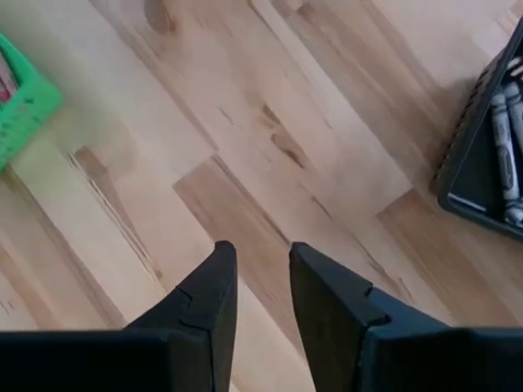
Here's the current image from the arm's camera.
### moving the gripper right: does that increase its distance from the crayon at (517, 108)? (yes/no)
No

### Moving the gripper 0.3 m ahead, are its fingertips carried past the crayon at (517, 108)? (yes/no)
Yes

